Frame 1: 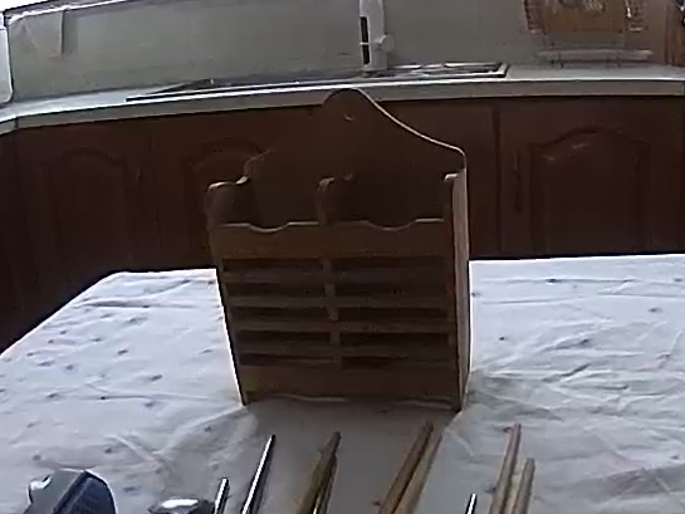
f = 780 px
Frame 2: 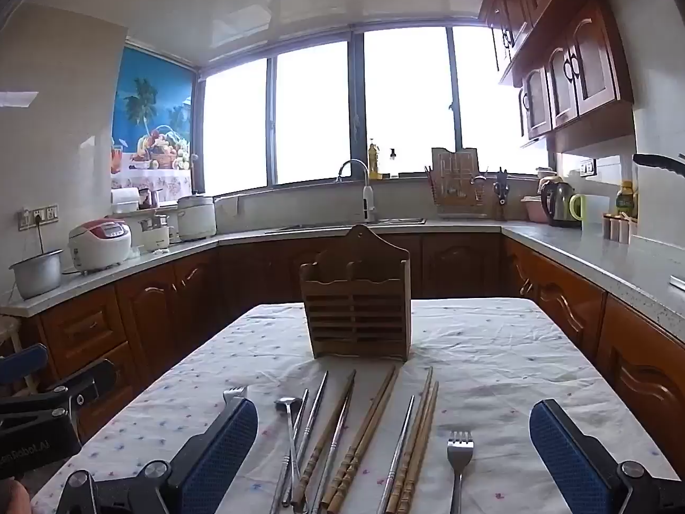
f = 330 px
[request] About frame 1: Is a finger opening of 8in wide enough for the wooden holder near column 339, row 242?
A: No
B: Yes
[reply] B: Yes
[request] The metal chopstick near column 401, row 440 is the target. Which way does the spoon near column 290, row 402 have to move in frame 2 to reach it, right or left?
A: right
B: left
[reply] A: right
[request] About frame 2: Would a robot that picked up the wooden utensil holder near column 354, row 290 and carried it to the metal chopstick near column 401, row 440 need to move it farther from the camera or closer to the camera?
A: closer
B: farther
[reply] A: closer
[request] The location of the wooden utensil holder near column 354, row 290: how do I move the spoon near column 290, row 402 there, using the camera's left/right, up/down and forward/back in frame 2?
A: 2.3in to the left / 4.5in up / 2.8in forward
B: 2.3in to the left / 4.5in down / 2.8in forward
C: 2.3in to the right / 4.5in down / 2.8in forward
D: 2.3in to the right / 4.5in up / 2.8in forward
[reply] D: 2.3in to the right / 4.5in up / 2.8in forward
